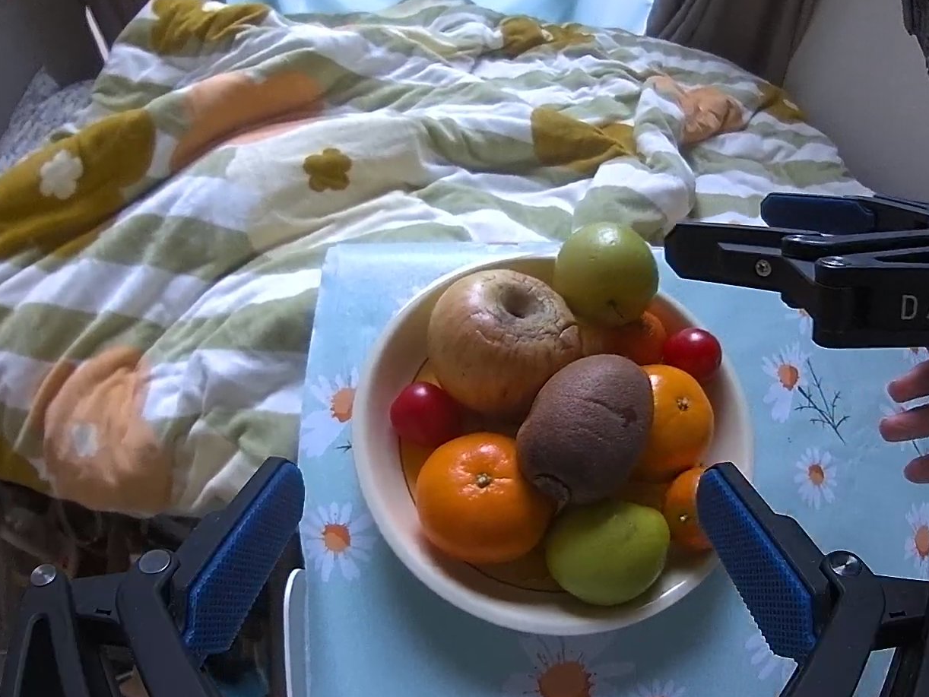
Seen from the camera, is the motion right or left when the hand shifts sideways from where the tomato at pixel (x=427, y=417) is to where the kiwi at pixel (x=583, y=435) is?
Right.
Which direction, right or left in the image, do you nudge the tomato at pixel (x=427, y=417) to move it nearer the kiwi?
Right.
